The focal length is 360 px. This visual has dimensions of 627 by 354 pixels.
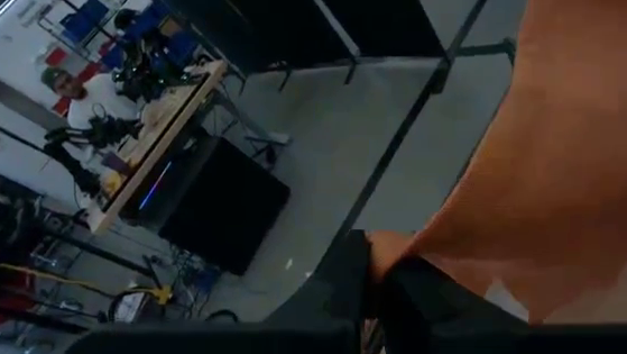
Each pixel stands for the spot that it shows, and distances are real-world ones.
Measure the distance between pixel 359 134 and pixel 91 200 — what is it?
1.729m

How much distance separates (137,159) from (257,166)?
72.9 cm

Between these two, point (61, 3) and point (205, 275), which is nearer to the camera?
point (205, 275)

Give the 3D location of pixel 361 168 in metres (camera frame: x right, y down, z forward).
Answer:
(0.274, -0.050, 2.036)

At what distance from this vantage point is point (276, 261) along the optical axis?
2064 mm

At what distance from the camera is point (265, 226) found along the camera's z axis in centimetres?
224.3

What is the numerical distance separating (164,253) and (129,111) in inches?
42.04

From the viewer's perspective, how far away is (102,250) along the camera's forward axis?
2.705m

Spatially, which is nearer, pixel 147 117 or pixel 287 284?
pixel 287 284

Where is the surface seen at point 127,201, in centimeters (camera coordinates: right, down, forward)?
(-113.5, 15.2, 227.6)

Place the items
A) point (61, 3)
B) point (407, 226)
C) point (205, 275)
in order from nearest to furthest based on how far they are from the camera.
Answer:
point (407, 226) → point (205, 275) → point (61, 3)

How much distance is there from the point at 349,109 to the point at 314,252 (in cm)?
104.4

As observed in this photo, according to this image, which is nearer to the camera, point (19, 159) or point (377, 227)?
point (377, 227)

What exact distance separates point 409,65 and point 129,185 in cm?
184.7

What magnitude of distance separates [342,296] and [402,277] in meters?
0.015

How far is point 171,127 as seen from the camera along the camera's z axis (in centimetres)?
221.9

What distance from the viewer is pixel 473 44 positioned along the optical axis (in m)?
2.020

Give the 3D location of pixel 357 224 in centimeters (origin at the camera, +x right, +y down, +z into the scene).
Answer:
(22.3, 23.8, 182.0)

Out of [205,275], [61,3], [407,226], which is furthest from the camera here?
[61,3]

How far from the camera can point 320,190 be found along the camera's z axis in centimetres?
216.7

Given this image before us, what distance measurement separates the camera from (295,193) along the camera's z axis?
91.05 inches

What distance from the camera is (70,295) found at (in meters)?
2.743

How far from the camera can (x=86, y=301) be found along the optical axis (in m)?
2.712
